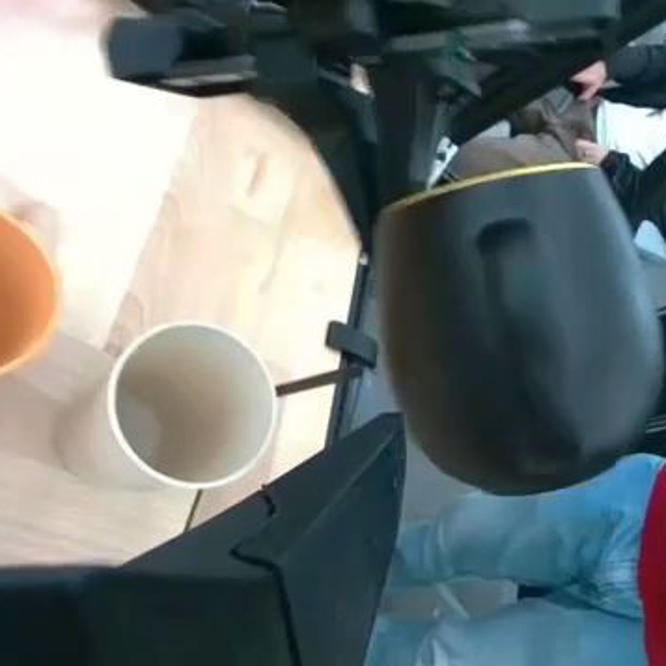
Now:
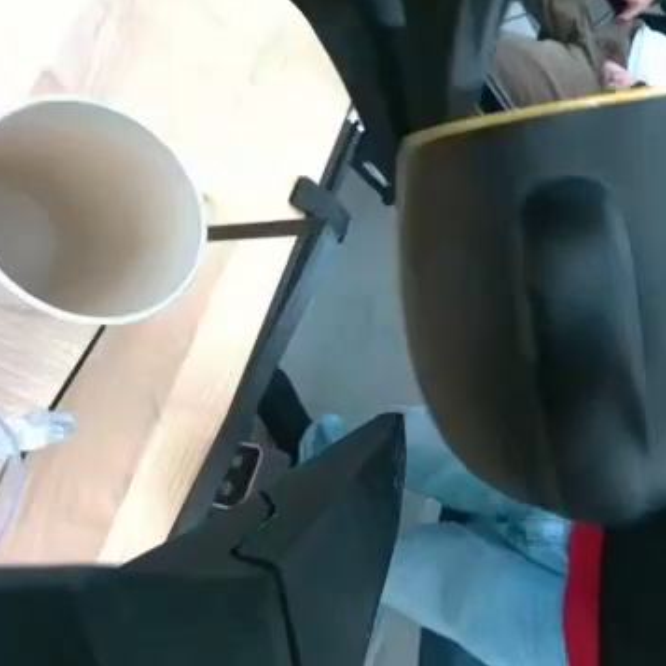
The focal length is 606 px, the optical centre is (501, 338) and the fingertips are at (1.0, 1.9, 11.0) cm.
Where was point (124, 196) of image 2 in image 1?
[215, 384]
